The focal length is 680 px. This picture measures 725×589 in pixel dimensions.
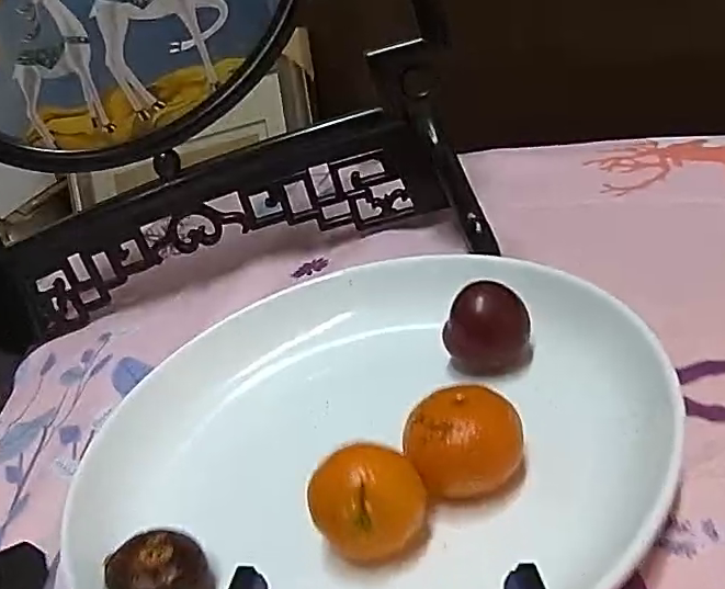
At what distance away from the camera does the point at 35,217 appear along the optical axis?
56.43 inches

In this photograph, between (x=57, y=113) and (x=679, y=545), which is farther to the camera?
(x=57, y=113)

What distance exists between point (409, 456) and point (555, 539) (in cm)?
6.1

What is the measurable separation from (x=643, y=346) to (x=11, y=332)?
0.462 metres

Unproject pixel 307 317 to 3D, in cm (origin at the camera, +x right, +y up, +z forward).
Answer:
(-3.0, -1.2, 37.0)

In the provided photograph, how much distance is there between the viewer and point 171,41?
0.416m

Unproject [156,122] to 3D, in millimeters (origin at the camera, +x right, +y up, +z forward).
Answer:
(-139, 121, 438)

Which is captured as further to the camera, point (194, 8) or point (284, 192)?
point (284, 192)

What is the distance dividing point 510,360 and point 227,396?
146 mm

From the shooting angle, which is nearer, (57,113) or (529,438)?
(529,438)

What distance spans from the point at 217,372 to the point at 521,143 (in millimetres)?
887

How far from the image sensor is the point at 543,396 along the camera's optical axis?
0.927 feet

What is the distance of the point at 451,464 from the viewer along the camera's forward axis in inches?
9.09

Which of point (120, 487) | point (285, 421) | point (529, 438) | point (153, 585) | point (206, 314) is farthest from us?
point (206, 314)

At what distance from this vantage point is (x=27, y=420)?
420mm

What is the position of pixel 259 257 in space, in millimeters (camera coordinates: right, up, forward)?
(-78, 29, 511)

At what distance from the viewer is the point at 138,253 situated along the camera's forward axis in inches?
19.33

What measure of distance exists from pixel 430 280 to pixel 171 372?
0.144 metres

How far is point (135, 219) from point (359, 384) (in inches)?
9.23

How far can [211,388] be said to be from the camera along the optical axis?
1.133 ft

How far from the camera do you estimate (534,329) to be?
0.311m

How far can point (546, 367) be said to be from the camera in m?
0.295

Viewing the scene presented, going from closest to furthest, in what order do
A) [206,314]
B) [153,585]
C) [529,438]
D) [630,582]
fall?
[630,582] → [153,585] → [529,438] → [206,314]
